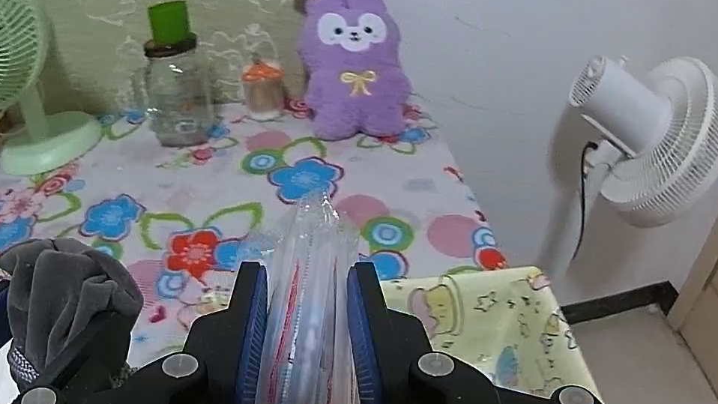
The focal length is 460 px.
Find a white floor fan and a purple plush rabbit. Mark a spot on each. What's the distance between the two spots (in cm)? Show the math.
White floor fan: at (668, 125), depth ≈ 52.0 cm
Purple plush rabbit: at (348, 44), depth ≈ 56.8 cm
Offset across the image ≈ 48.6 cm
Depth offset = 56.8 - 52.0 = 4.8 cm
Straight-line distance = √(offset across the image² + depth offset²) = √(48.6² + 4.8²) = 48.8 cm
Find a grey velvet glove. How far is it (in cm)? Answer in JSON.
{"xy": [61, 281], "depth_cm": 12.0}
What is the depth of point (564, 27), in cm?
65.8
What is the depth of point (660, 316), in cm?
102.8
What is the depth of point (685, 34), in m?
0.648
